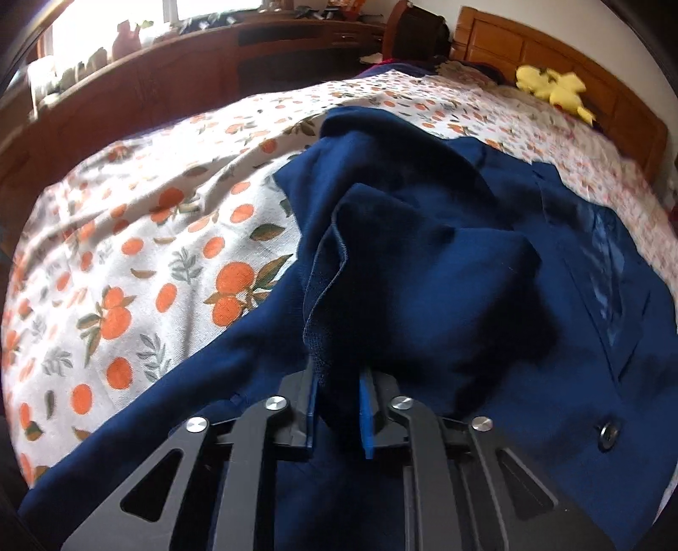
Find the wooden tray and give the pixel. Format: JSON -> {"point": null}
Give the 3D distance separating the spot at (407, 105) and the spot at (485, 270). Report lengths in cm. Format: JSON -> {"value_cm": 39.0}
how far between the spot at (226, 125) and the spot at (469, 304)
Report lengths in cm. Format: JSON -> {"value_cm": 42.3}
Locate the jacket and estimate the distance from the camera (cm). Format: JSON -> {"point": [445, 263], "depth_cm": 12.9}
